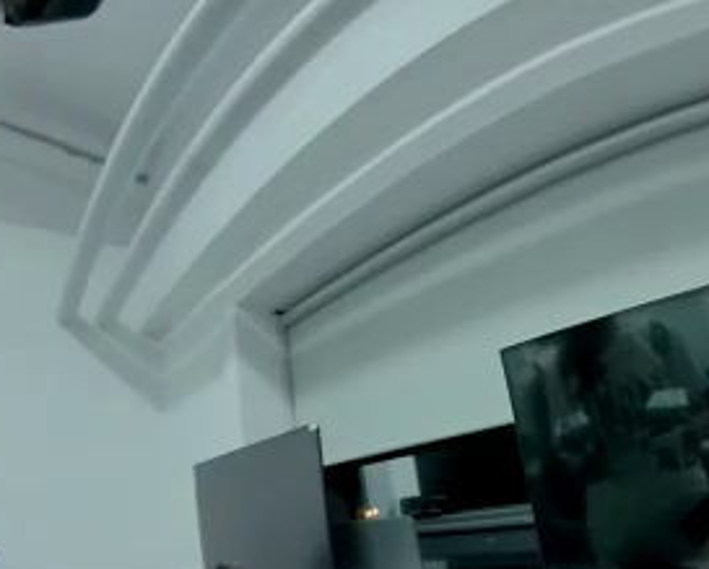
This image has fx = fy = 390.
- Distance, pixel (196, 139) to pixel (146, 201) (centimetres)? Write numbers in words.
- one hundred forty-eight centimetres
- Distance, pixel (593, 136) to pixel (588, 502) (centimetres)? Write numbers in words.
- eighty-six centimetres
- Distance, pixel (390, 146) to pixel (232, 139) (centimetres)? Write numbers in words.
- forty-two centimetres
